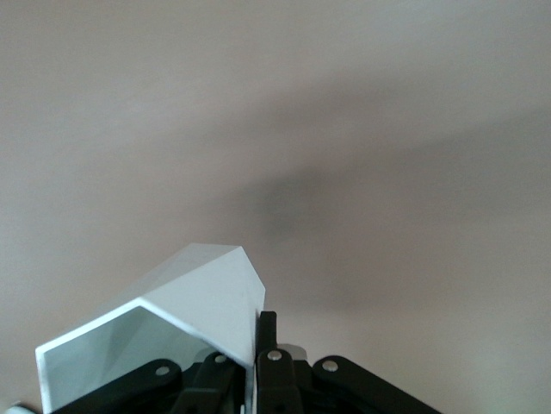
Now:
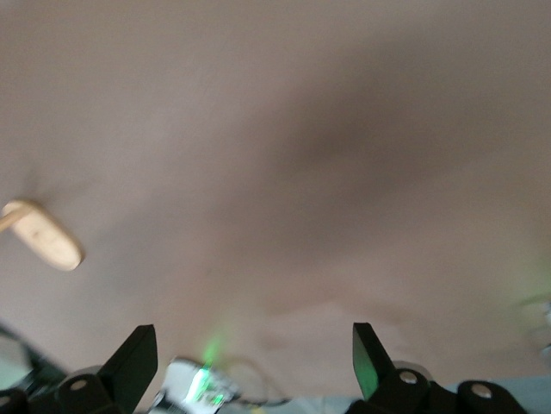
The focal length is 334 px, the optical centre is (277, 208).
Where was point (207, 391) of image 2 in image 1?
out of view
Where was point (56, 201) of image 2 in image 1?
out of view
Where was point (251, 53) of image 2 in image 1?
[118, 133]
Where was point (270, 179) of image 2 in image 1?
[130, 262]
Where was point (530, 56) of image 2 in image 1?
[393, 233]
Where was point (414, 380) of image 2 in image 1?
on the gripper
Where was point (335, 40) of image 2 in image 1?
[203, 151]
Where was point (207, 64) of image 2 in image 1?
[71, 128]
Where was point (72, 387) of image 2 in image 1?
on the gripper
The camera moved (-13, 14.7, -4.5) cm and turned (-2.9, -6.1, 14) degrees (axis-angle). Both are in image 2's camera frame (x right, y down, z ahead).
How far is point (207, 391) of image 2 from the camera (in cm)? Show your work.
Match in image 1: out of view, so can't triangulate
Depth by eye ≈ 100.9 cm
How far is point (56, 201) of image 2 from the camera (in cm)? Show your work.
Match in image 1: out of view, so can't triangulate
Depth by eye ≈ 76.1 cm
